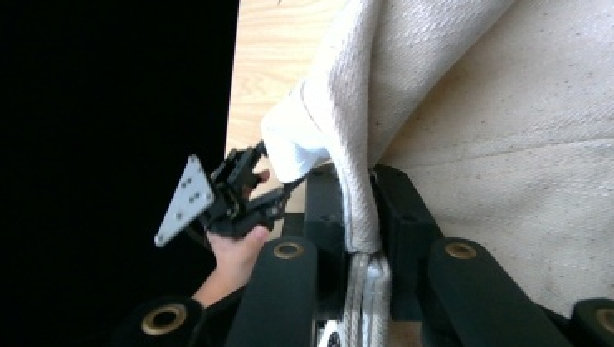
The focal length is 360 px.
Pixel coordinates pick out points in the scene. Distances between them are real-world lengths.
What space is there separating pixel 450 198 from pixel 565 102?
2.48 inches

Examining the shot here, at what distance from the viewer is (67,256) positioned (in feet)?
2.820

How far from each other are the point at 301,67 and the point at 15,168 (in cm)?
63.1

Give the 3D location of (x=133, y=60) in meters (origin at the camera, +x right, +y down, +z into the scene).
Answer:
(-0.388, -0.254, 0.821)

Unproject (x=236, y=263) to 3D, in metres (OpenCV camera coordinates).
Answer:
(-0.080, 0.103, 0.418)

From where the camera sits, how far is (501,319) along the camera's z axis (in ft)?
0.176

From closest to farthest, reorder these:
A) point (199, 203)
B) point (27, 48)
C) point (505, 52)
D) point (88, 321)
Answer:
point (505, 52), point (199, 203), point (27, 48), point (88, 321)

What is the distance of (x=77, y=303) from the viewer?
912 millimetres

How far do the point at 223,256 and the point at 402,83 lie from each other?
0.362m

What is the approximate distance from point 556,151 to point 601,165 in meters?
0.018

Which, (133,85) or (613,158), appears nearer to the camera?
(613,158)

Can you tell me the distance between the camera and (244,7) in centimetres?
61.3

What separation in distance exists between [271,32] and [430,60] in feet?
1.681

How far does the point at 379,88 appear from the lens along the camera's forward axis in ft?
0.327

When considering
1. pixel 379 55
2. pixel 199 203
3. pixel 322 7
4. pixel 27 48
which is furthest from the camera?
pixel 27 48

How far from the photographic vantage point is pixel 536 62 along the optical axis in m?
0.144

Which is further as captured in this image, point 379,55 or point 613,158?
point 613,158

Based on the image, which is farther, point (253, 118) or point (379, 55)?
point (253, 118)

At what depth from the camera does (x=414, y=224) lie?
0.254ft

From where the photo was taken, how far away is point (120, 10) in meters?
0.776

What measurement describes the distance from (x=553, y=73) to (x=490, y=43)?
29 millimetres

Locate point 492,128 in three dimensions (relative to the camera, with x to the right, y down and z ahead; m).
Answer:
(0.084, -0.020, 0.160)

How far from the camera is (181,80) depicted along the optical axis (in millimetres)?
899
